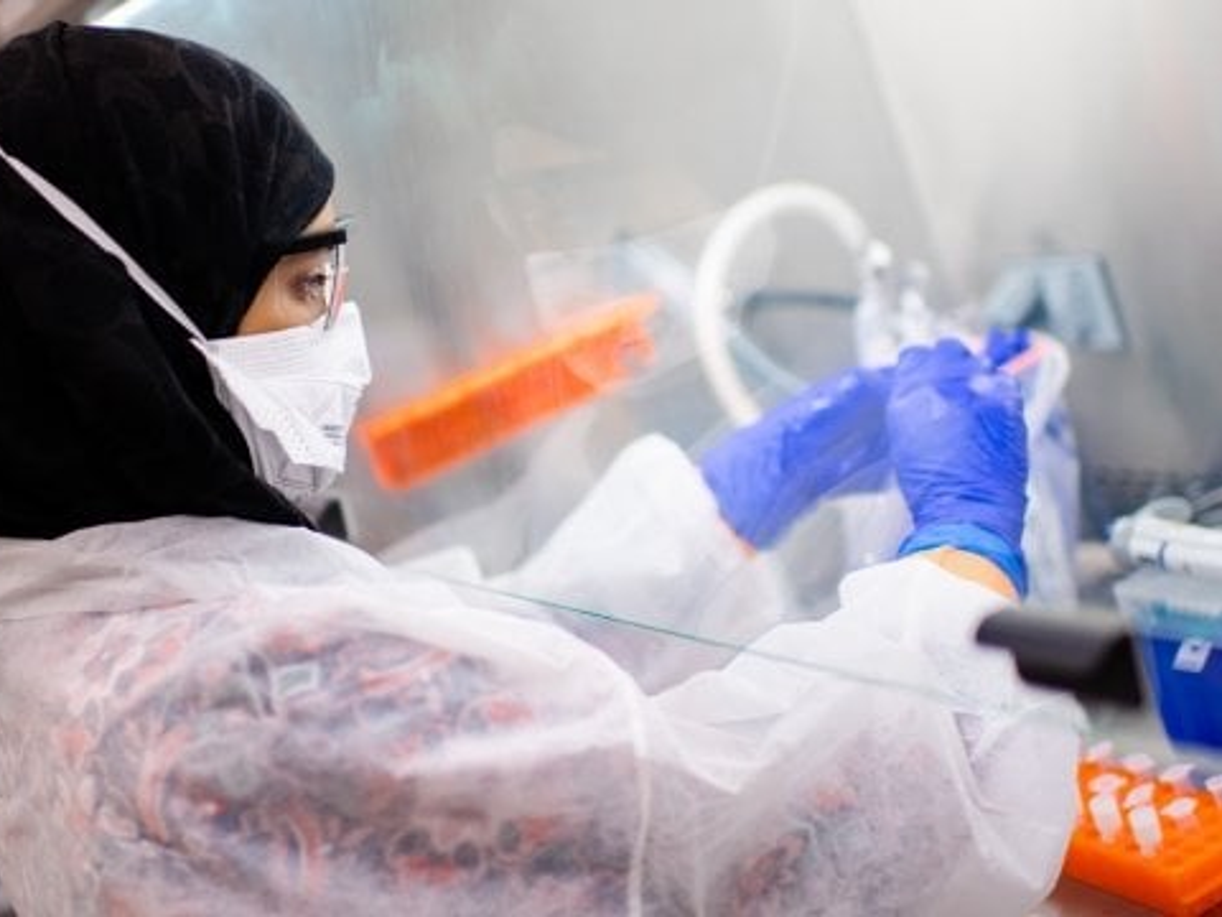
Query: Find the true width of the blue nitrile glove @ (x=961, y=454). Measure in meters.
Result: 0.087
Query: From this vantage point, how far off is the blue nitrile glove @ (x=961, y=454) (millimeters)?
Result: 1487
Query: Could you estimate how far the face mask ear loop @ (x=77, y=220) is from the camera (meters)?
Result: 1.331
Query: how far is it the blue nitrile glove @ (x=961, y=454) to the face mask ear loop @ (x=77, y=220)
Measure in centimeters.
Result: 56.8
